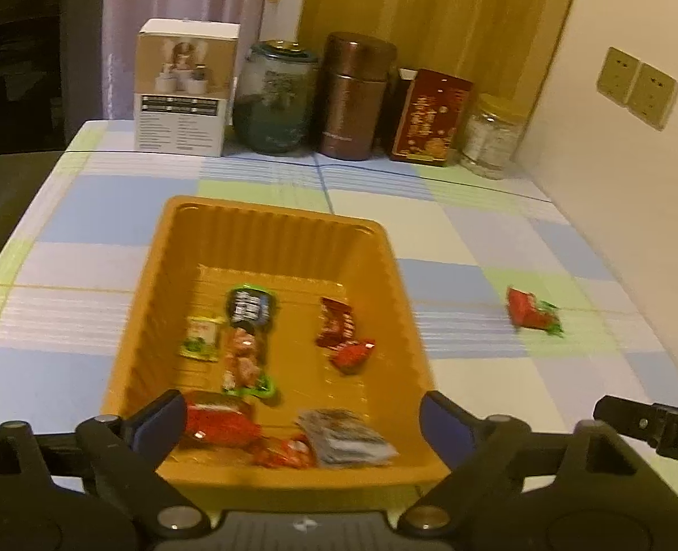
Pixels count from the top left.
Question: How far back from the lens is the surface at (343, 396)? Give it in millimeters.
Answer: Roughly 332 millimeters.

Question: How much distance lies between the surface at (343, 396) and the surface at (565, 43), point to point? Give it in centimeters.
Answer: Roughly 79.0 centimeters.

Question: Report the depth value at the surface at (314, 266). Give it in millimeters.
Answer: Roughly 425 millimeters.

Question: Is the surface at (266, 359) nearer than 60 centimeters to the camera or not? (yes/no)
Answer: Yes.

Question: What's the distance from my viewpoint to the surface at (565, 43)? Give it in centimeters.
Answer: Roughly 66.1 centimeters.

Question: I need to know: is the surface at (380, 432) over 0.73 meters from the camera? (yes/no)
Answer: No.

